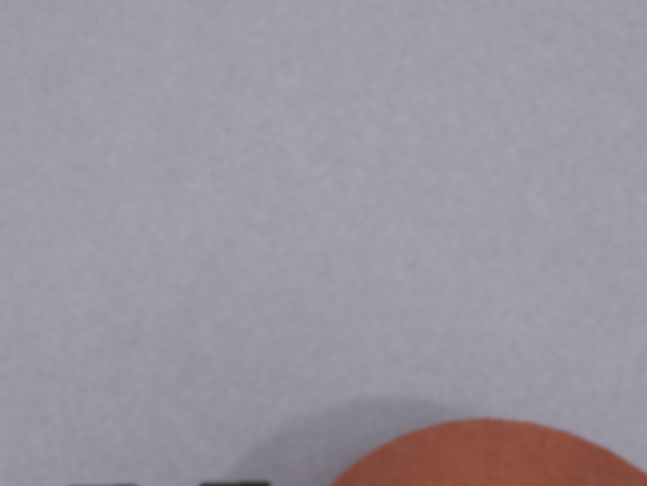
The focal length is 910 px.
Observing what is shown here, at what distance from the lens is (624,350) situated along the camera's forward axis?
27.2 cm

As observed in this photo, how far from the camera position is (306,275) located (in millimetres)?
273

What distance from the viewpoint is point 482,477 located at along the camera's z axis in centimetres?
22.7

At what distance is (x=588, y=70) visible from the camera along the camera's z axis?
1.047ft
